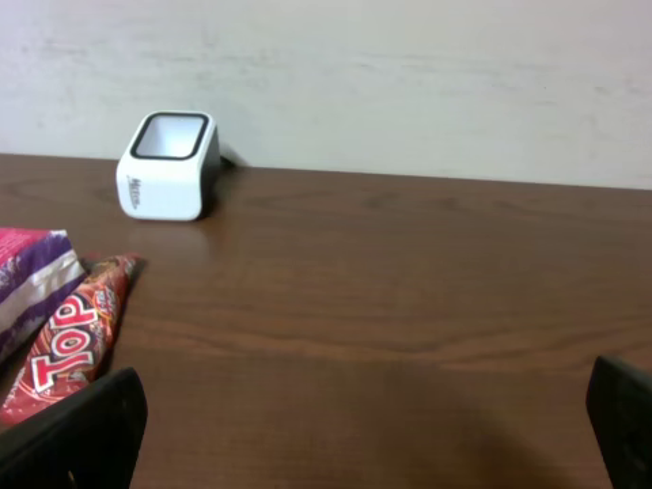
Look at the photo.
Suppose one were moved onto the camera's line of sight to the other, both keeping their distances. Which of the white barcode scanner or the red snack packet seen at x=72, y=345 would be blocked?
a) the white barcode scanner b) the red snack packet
a)
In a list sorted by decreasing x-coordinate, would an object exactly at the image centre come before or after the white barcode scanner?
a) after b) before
b)
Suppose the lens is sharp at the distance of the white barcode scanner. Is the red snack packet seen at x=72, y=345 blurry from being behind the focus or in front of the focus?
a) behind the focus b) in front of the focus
b)
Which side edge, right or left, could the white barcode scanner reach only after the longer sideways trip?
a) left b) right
b)
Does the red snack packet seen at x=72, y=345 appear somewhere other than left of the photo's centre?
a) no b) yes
a)
